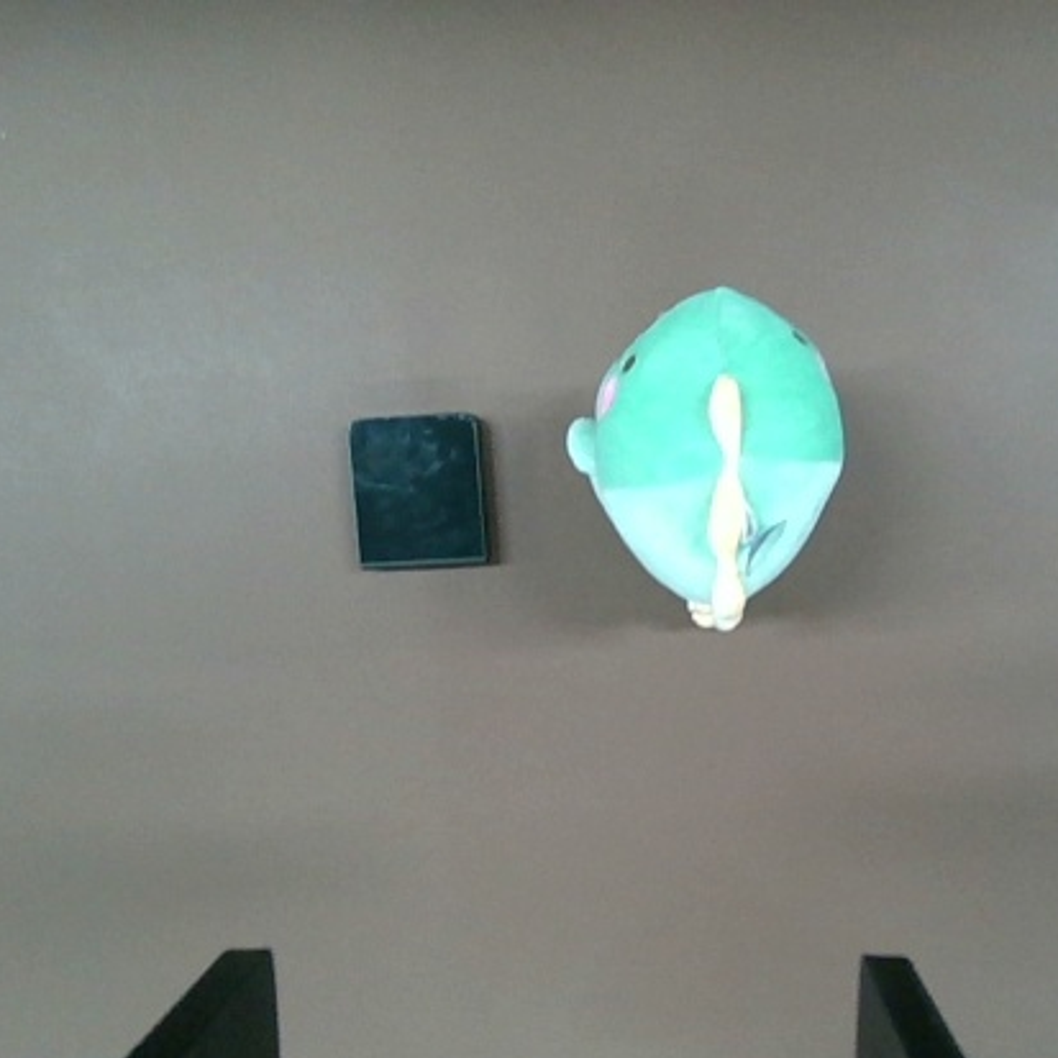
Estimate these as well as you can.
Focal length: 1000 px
I'm wondering whether the plush toy is less wide than 7 centimetres. (yes/no)
Answer: No
depth of the plush toy
Report lengths in centimeters.
Answer: 37
